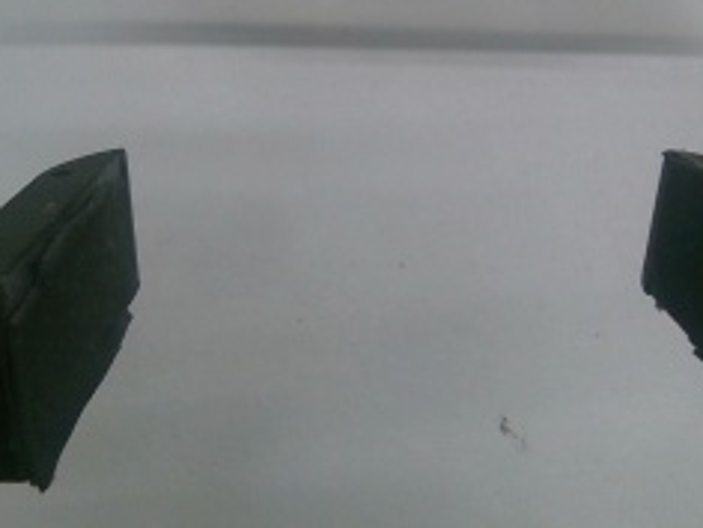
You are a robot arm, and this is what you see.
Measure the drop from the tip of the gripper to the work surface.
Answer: about 5.6 centimeters
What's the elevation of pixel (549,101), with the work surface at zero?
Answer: about 0.0 centimeters
